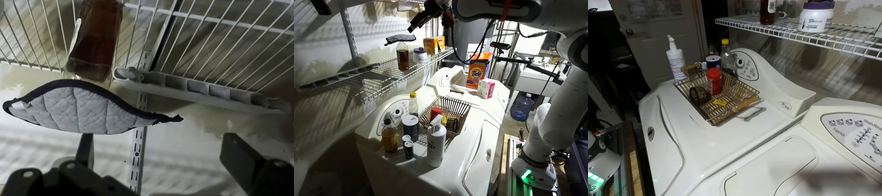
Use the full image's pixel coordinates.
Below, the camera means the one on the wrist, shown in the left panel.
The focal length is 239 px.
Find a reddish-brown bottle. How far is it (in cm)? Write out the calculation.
Pixel: (99, 32)
Endpoints: (74, 33), (116, 43)
Size in pixels = √((116 − 74)² + (43 − 33)²) = 43 px
True size ≈ 6.3 cm
Distance from the camera = focal length × true size / size in pixels = 239 × 6.3 / 43 = 35.0 cm
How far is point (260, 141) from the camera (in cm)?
59.7
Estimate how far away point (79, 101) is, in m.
0.244
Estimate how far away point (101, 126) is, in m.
0.288
